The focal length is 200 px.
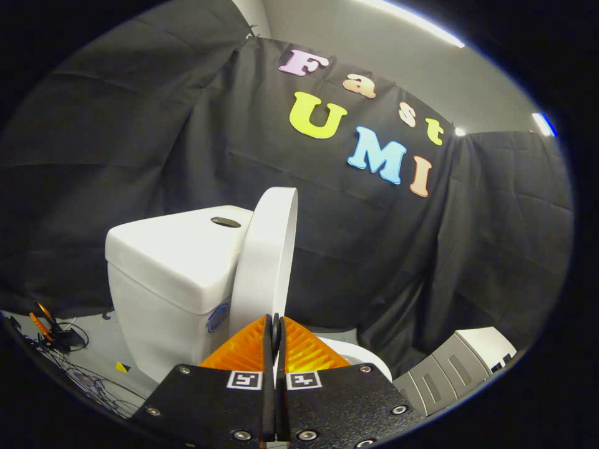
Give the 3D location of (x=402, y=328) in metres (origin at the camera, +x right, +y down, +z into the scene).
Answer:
(0.646, 0.709, 0.974)

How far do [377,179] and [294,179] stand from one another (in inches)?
19.48

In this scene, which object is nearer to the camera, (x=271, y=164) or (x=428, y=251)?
(x=271, y=164)

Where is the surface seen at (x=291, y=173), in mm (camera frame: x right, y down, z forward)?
(-39, -300, 1007)

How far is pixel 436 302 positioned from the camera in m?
0.907

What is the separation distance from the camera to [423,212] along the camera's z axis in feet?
3.889

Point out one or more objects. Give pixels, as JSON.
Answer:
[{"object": "dark flush button", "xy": [226, 221]}, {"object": "grey ribbed box", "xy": [452, 368]}, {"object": "white tank", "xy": [168, 261]}]

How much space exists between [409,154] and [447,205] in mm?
469

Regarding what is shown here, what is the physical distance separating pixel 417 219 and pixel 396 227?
19.4 cm

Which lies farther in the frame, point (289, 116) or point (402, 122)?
point (402, 122)

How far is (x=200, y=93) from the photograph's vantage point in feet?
2.530

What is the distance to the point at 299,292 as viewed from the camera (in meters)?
1.024

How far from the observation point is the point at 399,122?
1.165m

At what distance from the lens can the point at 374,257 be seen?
3.637ft

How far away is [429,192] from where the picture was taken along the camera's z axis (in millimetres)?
1201

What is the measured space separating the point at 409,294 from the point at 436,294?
0.655 feet

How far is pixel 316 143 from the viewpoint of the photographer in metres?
1.043
